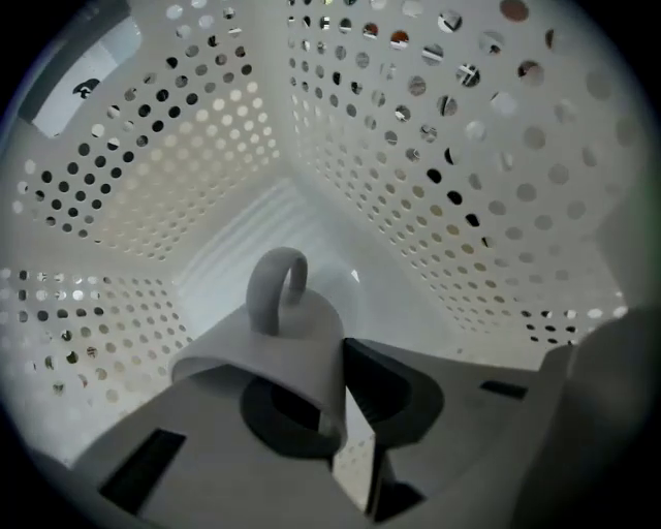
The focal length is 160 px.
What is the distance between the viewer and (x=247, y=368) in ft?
0.212

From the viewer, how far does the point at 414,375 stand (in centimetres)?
6.4

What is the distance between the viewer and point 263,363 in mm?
67

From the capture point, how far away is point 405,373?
0.065m

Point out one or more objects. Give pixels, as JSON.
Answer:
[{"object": "cup", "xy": [282, 345]}, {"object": "basket", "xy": [176, 154]}]

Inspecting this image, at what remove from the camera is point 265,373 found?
2.56 inches

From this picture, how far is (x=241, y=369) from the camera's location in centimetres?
6.8
